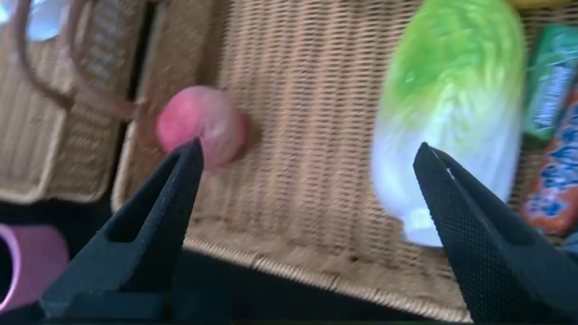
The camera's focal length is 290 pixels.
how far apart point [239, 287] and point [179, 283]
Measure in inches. 2.6 in.
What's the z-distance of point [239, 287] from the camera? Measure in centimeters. 27.3 cm.
